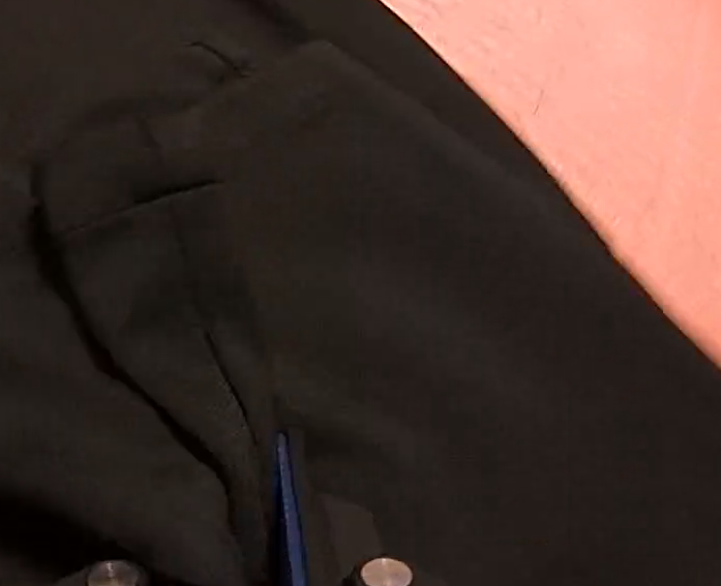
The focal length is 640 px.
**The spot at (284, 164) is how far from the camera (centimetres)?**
14.9

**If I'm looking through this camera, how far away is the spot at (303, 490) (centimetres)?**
9.5

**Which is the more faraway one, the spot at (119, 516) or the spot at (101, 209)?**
spot at (101, 209)

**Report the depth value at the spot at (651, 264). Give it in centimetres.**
21.1

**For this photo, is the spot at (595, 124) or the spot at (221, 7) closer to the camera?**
spot at (221, 7)

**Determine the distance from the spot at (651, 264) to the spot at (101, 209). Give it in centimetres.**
18.0

